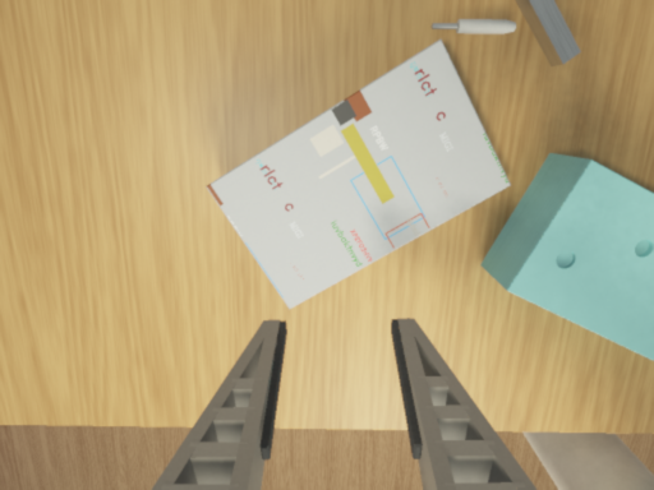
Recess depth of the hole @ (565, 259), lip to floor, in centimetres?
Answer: 0.3 cm.
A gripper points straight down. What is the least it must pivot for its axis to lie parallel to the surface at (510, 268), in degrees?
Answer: 0 deg.
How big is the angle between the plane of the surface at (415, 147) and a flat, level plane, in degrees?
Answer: 0 deg.
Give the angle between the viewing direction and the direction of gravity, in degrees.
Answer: 17 deg.
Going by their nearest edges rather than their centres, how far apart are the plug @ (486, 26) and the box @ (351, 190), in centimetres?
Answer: 1.4 cm.
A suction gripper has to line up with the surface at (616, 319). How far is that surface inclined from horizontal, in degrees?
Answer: 0 deg.
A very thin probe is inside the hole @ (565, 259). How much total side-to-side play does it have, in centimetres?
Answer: 1.3 cm.
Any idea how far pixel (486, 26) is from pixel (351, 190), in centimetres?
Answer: 14.5 cm.
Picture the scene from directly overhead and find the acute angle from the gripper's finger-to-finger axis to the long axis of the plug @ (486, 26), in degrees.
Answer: 2 deg.
